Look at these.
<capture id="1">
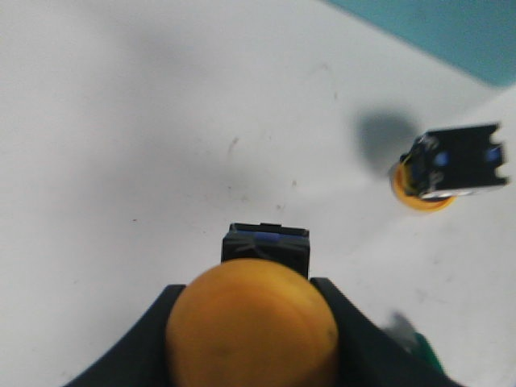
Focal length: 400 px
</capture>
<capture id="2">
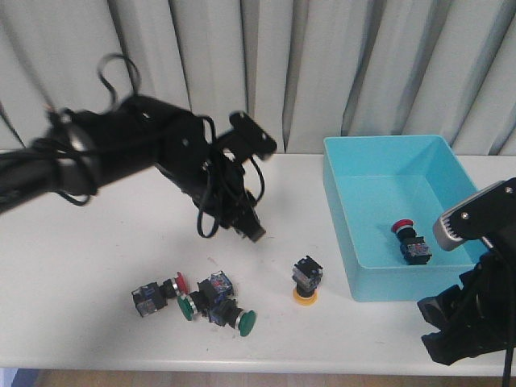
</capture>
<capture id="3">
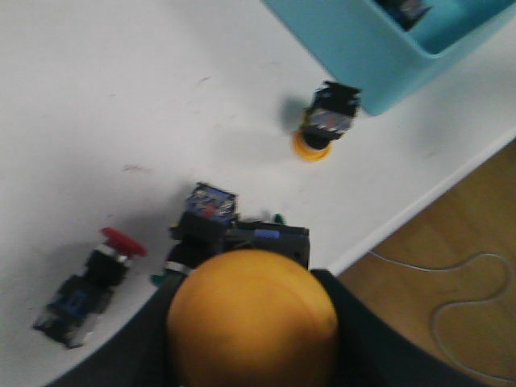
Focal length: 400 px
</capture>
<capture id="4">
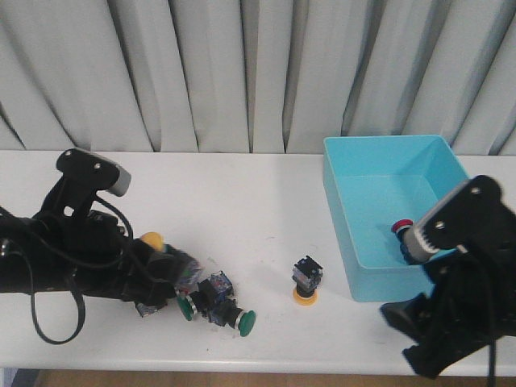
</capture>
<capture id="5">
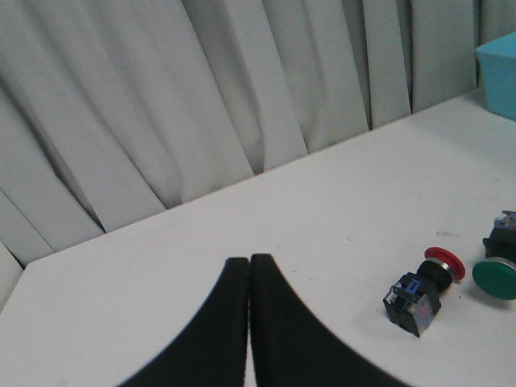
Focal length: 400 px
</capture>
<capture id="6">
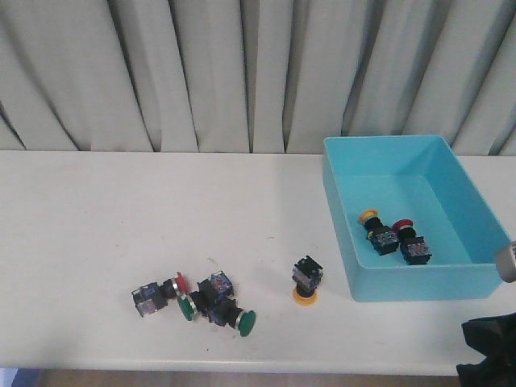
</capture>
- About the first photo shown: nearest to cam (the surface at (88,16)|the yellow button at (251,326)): the yellow button at (251,326)
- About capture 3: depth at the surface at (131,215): 0.298m
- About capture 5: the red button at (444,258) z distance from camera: 0.352m
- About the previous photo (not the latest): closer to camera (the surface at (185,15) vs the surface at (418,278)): the surface at (418,278)
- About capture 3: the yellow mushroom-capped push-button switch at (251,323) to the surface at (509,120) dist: 0.431m
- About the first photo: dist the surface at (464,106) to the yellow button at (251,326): 0.268m
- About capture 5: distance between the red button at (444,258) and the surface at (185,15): 0.425m
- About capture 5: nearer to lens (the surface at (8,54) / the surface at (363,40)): the surface at (8,54)
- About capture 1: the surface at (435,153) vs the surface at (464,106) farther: the surface at (464,106)
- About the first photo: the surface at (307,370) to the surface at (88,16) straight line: 0.340m
